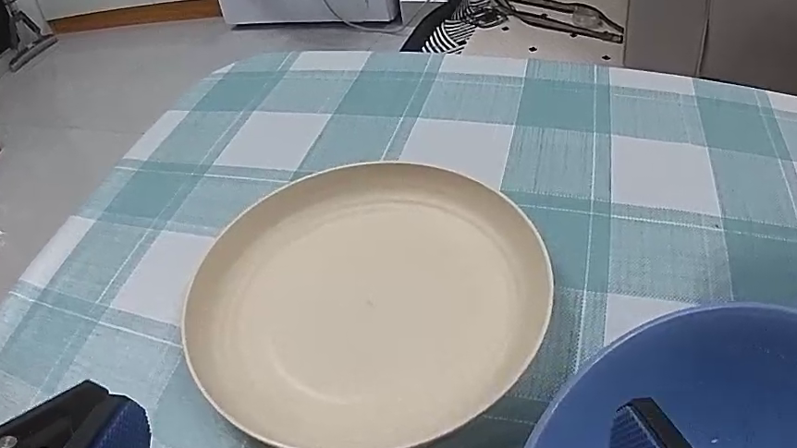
What would you say the width of the large cream plate located at (369, 305) is (millimeters)? 194
Where along the depth axis is the large cream plate located at (369, 305), counting from the camera (millimeters)? 314
